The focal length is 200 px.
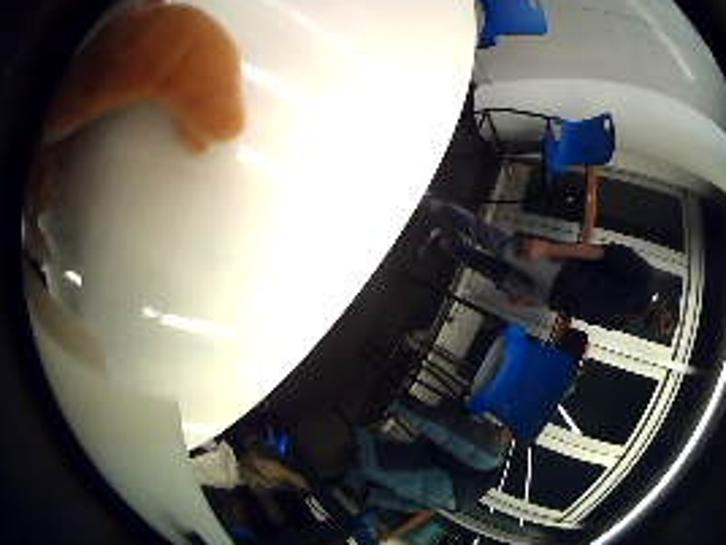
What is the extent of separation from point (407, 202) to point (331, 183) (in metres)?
0.071

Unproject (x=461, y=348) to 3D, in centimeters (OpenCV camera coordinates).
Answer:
(98.7, 81.0, 187.3)

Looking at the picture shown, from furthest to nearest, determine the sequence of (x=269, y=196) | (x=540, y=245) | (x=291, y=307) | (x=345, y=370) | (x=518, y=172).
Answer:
(x=518, y=172) → (x=345, y=370) → (x=540, y=245) → (x=291, y=307) → (x=269, y=196)

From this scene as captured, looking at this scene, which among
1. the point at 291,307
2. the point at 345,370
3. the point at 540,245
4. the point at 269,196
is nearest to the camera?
the point at 269,196

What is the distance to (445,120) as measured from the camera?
15.3 centimetres

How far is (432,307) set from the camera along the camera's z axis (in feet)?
5.862

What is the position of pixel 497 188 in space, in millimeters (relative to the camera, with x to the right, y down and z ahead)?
(1515, -924, 1836)

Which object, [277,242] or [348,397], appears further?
[348,397]

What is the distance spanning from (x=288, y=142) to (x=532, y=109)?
5.937 feet

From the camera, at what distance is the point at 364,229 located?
0.473 feet

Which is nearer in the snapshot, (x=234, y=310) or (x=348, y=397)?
(x=234, y=310)

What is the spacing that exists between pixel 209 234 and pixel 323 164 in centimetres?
7.5

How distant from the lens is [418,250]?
1.407 m

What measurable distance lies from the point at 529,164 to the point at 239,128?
1.323 m

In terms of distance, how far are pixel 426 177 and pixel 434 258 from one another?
1.507m

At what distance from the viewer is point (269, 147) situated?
8.9 cm

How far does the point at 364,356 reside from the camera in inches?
53.25

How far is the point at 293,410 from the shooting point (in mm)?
1116

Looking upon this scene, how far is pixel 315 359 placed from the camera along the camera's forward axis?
43.61 inches

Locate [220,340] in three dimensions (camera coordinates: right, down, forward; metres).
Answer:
(-0.086, 0.043, 0.106)

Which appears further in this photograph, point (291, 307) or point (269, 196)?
point (291, 307)

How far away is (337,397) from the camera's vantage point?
1345mm

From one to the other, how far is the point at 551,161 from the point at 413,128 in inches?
46.33
